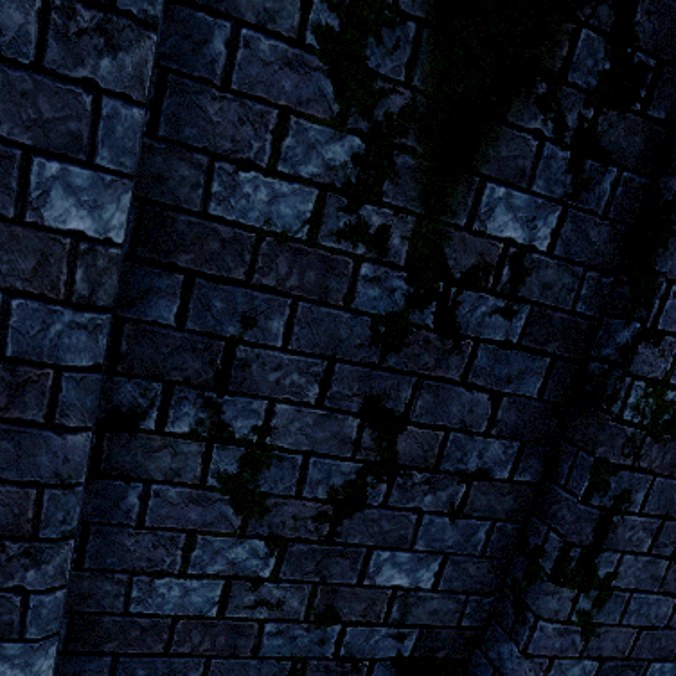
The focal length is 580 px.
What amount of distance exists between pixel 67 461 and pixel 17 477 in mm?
147

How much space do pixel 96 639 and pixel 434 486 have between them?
150 cm

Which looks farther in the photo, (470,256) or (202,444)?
(470,256)

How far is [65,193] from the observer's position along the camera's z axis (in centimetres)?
154

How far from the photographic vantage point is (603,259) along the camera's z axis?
2.43 meters

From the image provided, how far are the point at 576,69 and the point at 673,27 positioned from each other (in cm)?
43

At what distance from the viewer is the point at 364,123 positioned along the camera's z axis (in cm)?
203

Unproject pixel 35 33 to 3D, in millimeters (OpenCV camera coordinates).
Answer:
(-738, -731, 1455)

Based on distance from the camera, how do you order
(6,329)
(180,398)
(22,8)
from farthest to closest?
(180,398), (6,329), (22,8)

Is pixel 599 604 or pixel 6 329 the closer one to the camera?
pixel 6 329

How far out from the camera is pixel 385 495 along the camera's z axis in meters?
2.37

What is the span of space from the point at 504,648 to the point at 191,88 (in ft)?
8.51

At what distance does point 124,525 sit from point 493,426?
154cm

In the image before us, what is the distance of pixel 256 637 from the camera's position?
233 cm

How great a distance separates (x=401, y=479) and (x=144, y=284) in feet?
4.18

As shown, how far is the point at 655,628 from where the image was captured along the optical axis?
103 inches

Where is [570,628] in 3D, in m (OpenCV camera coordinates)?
(1.02, 1.29, 2.45)

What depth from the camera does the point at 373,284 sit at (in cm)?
216

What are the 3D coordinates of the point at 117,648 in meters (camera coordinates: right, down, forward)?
(-0.88, 1.24, 2.16)

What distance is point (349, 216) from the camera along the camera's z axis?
2078 mm

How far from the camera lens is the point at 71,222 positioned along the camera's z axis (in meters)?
1.56

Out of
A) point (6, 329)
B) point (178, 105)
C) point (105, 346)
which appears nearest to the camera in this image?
point (6, 329)

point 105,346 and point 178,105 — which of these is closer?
point 105,346
